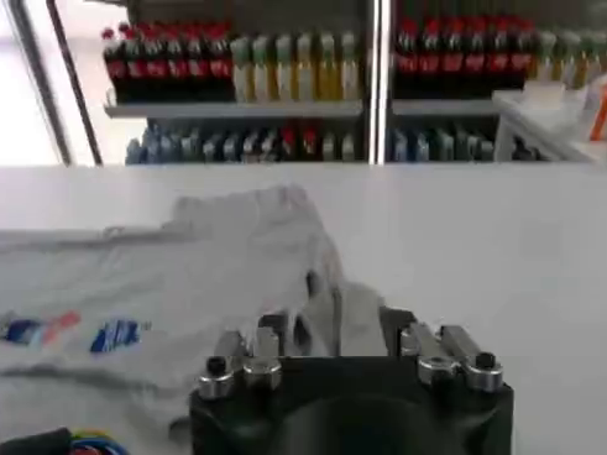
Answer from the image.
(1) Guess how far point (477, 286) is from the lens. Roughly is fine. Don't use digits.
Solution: sixteen inches
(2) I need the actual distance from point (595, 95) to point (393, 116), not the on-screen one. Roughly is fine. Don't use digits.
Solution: thirty-one inches
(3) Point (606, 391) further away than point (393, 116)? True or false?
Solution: false
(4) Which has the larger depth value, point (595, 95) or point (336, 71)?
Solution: point (336, 71)
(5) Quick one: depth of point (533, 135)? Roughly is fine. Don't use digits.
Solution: thirty-six inches
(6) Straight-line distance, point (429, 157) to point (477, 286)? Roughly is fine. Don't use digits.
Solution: forty-four inches
